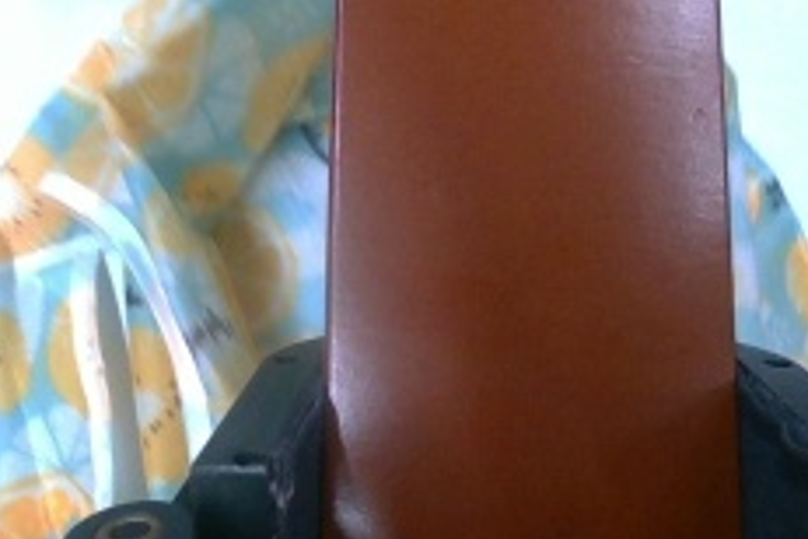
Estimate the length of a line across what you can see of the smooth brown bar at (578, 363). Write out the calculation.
Actual size ≈ 4.1 cm
Edge pixels: (334, 363), (732, 363)
Size in pixels = 732 - 334 = 398 px
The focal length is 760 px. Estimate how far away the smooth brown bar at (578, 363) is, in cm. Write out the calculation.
Distance = focal length * actual size / size in pixels = 760 * 4.1 / 398 = 7.8 cm
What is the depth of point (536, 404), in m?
0.077
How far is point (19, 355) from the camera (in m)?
0.222
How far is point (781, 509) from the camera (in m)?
0.071
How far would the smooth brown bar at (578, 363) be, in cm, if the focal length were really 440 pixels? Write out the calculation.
Distance = focal length * actual size / size in pixels = 440 * 4.1 / 398 = 4.5 cm
